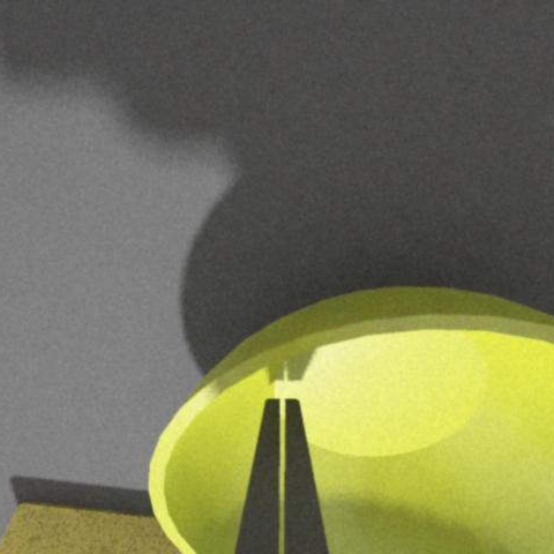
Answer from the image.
Is my end effector aligned on the surface at <411, 424> inside 0.02 meters? Write 1 for yes and 0 for no. 0
Is my end effector aligned on the bowl @ <418, 429> inside 0.02 meters? Write 1 for yes and 0 for no. 0
Is my end effector aligned on the surface at <59, 159> inside 0.039 meters? Write 1 for yes and 0 for no. 0
Is my end effector aligned on the surface at <159, 418> inside 0.019 meters? Write 1 for yes and 0 for no. 0
